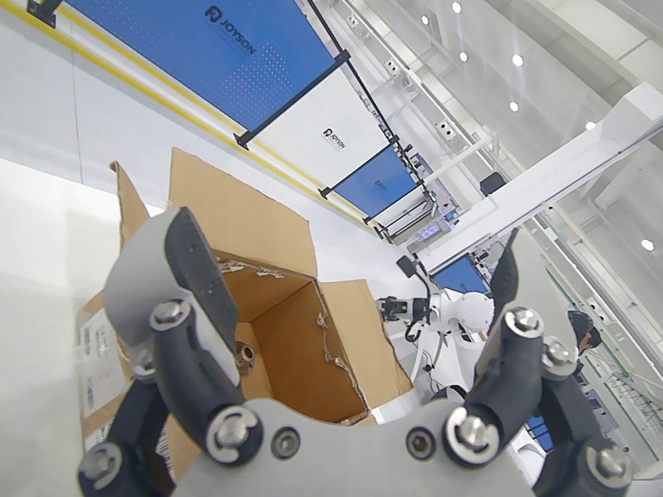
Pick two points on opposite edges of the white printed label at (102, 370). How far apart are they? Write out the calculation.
True size ≈ 9.8 cm
Edges: (98, 311), (105, 404)
Size in pixels = √((105 - 98)² + (404 - 311)²) = 93 px
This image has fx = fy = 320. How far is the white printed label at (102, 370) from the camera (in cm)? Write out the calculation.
Distance from the camera = focal length · true size / size in pixels = 320 · 9.8 / 93 = 33.7 cm
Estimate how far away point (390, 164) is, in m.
4.066
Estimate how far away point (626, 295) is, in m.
6.804
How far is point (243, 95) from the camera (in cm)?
242.1
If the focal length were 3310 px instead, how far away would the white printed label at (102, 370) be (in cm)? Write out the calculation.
Distance from the camera = focal length · true size / size in pixels = 3310 · 9.8 / 93 = 348.8 cm
